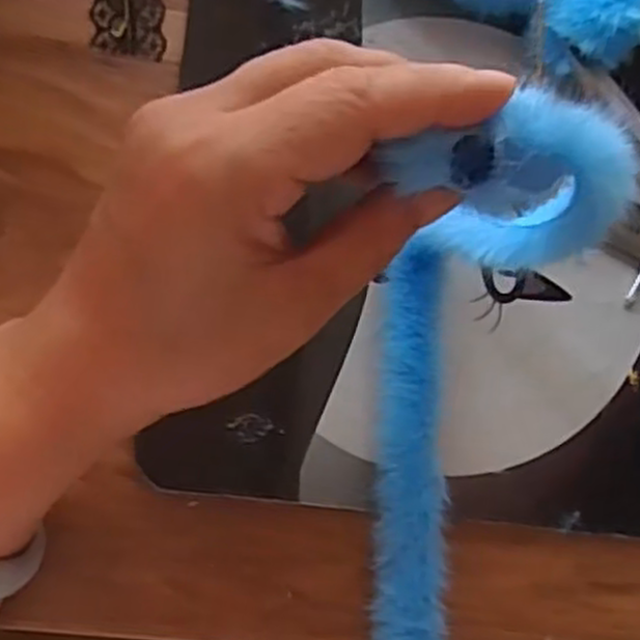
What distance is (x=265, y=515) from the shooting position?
11.12 inches

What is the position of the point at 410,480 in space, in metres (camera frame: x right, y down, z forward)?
(0.032, 0.059, 0.281)

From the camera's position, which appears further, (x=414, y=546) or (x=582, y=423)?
(x=582, y=423)

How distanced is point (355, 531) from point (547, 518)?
0.075 meters

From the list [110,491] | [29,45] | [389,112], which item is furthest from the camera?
[29,45]

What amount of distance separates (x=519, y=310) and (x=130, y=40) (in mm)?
183

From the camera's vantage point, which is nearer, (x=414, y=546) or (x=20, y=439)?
(x=20, y=439)

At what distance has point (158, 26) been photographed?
31.4 cm

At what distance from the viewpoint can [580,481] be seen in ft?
0.992

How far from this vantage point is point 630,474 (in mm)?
307

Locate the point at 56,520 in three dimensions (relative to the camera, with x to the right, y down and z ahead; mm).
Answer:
(-93, 71, 264)

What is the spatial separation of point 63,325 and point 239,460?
0.103 metres

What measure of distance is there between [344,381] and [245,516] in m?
0.063

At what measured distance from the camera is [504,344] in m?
0.310

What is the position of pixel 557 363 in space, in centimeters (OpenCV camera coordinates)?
(9.2, 1.9, 31.4)

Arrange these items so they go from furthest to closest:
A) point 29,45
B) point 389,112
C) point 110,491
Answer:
point 29,45 → point 110,491 → point 389,112

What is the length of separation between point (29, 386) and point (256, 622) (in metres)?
0.129

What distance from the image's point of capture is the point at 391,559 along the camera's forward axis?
27.7 centimetres

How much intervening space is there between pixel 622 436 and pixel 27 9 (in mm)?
281

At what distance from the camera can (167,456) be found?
10.97 inches

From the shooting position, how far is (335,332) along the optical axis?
0.299 meters

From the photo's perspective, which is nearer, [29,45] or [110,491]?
[110,491]

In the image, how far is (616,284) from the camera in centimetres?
32.2
